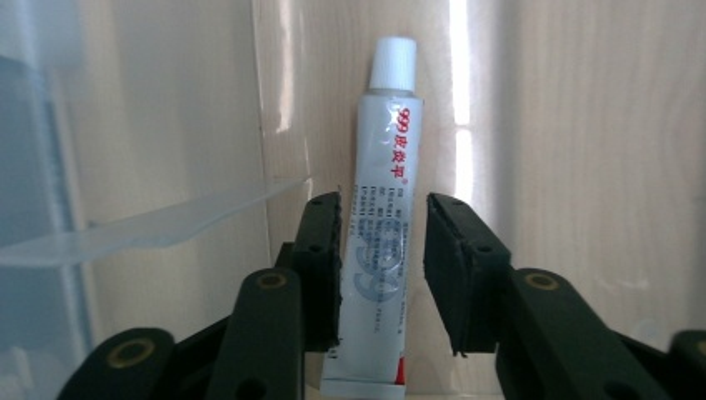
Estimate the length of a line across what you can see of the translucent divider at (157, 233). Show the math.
True size ≈ 1.5 cm
Opposite edges: (152, 211), (161, 247)
Apparent size = sqrt((161 - 152)^2 + (247 - 211)^2) = 37 px
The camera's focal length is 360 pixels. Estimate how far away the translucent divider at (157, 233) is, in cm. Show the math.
Distance = focal length * true size / apparent size = 360 * 1.5 / 37 = 14.6 cm
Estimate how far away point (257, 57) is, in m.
0.13
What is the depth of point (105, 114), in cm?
14.1
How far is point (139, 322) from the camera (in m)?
0.15
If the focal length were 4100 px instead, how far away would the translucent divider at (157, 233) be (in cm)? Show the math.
Distance = focal length * true size / apparent size = 4100 * 1.5 / 37 = 166.2 cm
